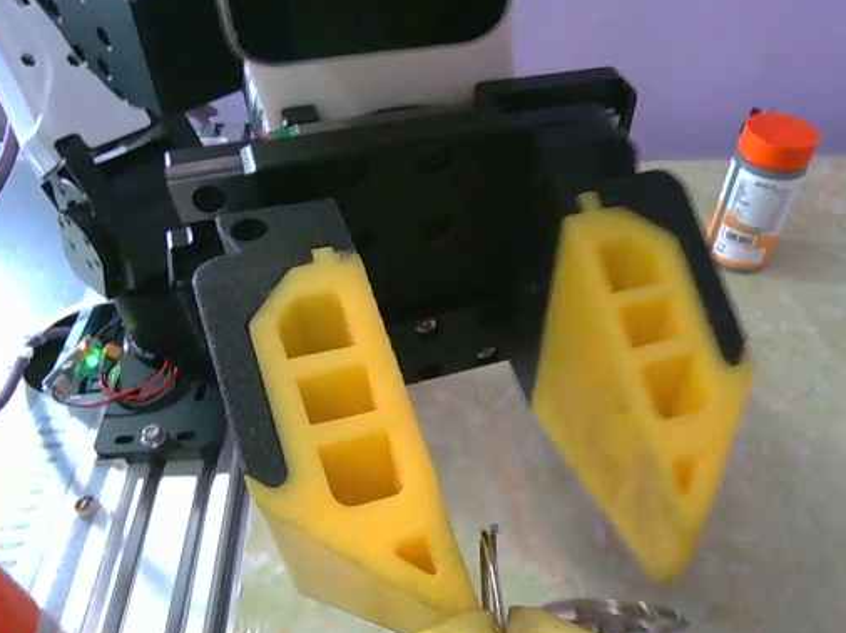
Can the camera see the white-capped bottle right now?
No.
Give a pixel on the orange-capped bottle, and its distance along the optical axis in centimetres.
(761, 187), 46.5 cm
